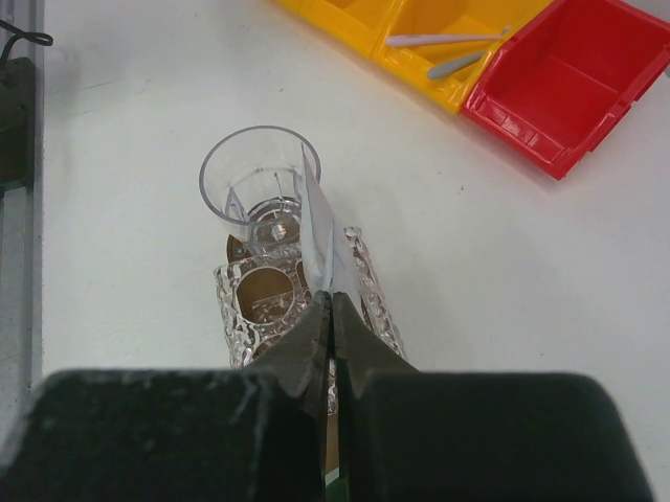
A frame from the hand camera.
> How far apart are the surface at (324,38) and the surface at (458,451) in real space, point to point? Measure in inches. Digits only.
22.1
> Is the surface at (458,451) set back farther from the camera than the surface at (436,307)?
no
> Judging from the image, how far is the surface at (412,289) from the surface at (380,146)? Measure in inches. Digits only.
6.4
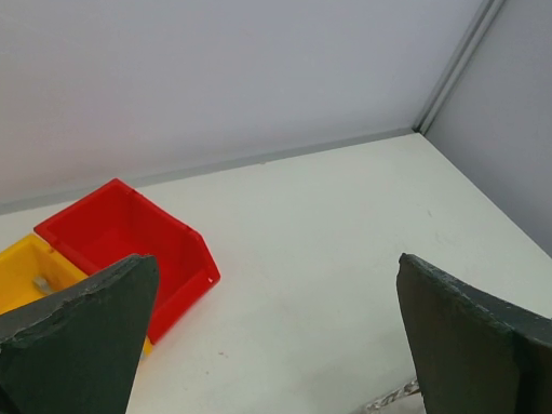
> How far apart are the surface at (462,354) and the surface at (546,18) in real space, point to point? Measure in inches. Digits only.
32.5
> Is the surface at (159,292) set back farther from the camera than the surface at (264,93)?
no
> Judging from the image, how far is the surface at (264,93) from the surface at (534,390)? Measure in inches. Digits only.
25.8
